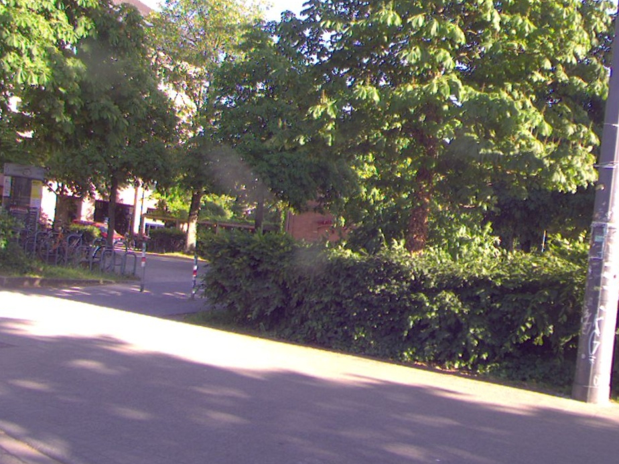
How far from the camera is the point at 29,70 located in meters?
15.5

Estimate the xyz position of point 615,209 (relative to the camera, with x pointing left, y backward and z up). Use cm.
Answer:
(-359, -741, 26)

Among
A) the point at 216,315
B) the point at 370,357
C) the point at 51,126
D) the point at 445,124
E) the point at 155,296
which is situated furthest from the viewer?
the point at 51,126

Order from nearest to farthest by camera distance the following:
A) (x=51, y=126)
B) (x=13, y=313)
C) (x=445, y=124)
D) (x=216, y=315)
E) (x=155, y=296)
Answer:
(x=445, y=124) → (x=13, y=313) → (x=216, y=315) → (x=155, y=296) → (x=51, y=126)

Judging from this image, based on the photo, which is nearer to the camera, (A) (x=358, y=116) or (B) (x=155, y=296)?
(A) (x=358, y=116)

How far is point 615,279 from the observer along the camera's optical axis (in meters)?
7.40

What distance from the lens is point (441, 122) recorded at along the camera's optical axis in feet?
33.4

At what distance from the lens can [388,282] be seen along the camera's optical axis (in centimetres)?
964

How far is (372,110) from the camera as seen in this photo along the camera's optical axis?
9589mm

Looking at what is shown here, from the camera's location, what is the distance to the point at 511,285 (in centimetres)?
881

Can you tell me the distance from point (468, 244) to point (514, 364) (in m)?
2.60

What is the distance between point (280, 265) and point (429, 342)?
275 centimetres

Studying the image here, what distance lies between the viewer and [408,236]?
11.0 meters

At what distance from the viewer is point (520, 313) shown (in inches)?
340

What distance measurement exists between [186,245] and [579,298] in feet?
113

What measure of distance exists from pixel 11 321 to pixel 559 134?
924 cm

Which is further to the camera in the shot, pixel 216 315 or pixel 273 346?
pixel 216 315

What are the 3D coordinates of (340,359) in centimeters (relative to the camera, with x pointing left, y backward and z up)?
(-44, -903, -169)

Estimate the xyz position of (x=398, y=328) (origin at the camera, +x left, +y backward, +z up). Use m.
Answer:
(-1.33, -9.57, -1.36)

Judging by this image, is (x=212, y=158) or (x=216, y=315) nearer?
(x=216, y=315)

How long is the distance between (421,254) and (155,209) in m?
52.1

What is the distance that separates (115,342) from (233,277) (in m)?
2.48

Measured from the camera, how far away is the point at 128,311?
481 inches
